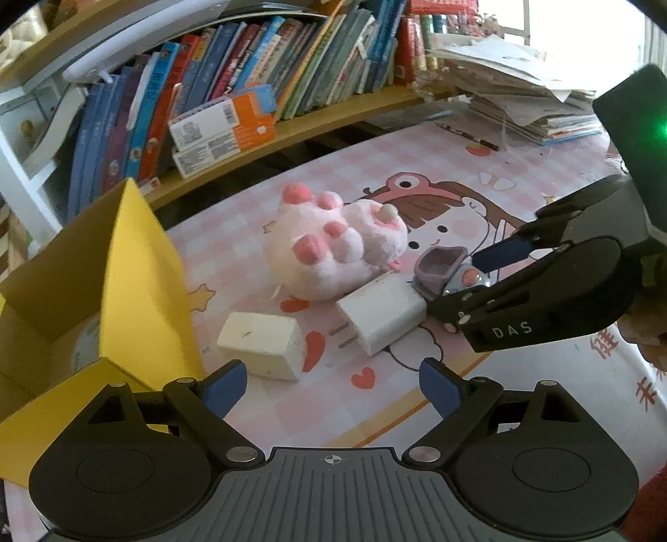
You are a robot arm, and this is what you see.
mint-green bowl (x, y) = no mint-green bowl visible
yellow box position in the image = x=125, y=267
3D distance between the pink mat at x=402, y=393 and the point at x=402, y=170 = 277 mm
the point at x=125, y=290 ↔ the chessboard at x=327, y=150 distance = not visible
